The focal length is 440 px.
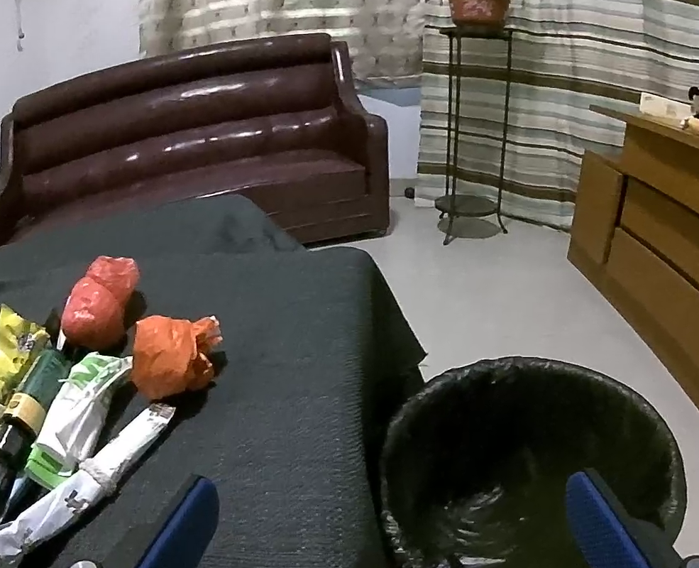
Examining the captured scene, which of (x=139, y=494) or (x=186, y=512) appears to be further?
(x=139, y=494)

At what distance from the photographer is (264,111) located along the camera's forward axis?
2057mm

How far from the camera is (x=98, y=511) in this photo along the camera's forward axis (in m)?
0.15

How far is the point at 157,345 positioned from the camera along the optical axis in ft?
0.63

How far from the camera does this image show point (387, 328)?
360mm

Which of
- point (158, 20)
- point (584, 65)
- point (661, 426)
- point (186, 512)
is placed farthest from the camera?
point (158, 20)

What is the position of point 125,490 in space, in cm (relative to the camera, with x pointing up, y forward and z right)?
(-8.4, 15.6, -10.0)

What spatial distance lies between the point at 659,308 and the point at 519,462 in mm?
1002

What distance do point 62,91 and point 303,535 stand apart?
7.741ft

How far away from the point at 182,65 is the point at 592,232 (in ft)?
6.48

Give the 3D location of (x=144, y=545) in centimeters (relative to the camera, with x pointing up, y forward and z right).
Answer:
(-4.9, 6.8, -4.2)

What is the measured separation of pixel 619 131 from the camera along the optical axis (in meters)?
1.53

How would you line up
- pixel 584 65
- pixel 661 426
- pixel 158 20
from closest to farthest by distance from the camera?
pixel 661 426 → pixel 584 65 → pixel 158 20

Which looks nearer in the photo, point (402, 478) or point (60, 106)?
point (402, 478)

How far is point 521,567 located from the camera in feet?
0.92

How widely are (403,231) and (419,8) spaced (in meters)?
1.21

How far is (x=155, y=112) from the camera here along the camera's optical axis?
6.166 ft

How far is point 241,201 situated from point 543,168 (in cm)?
169.7

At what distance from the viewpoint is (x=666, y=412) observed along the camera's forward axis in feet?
2.88

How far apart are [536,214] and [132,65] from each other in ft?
6.98

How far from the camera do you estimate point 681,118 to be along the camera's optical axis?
982 millimetres

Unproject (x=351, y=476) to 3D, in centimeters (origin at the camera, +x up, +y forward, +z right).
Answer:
(-7.7, 16.3, 0.0)
